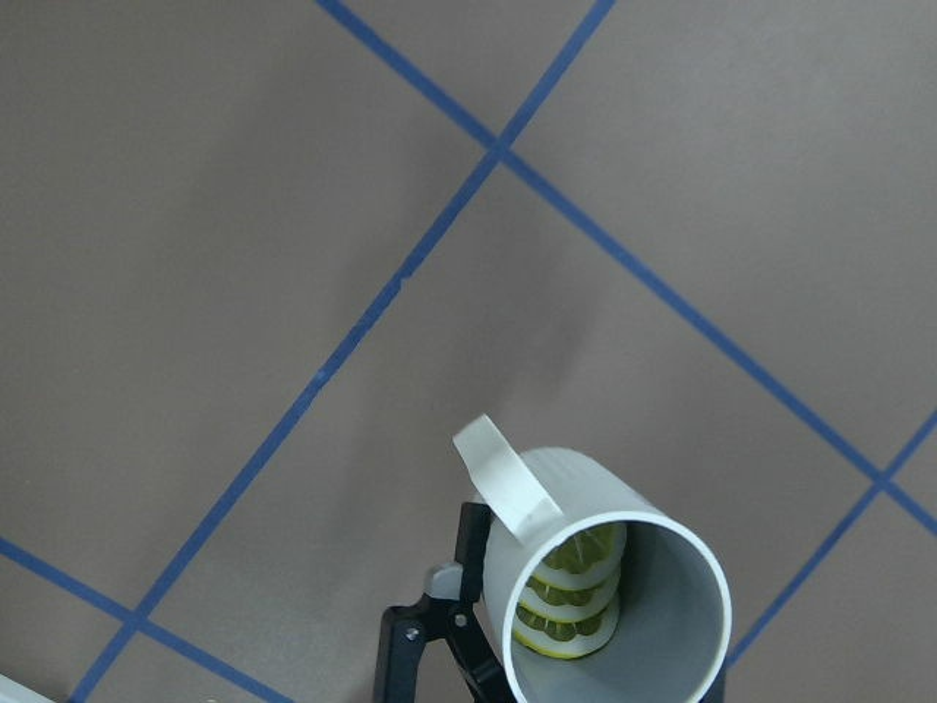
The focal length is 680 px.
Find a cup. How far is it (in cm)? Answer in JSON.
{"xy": [548, 494], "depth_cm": 25.7}
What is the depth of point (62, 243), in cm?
40.6
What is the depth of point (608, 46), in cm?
43.2
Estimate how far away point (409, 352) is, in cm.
45.2
